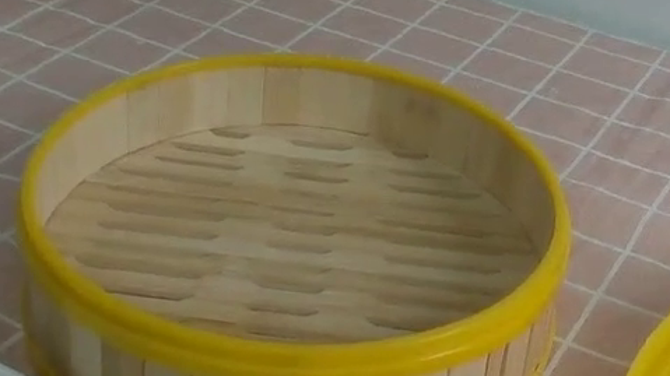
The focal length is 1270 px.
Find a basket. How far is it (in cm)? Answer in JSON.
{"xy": [291, 220], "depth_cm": 57.0}
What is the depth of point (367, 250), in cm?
55.2
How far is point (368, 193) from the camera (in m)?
0.591
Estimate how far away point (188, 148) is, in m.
0.607
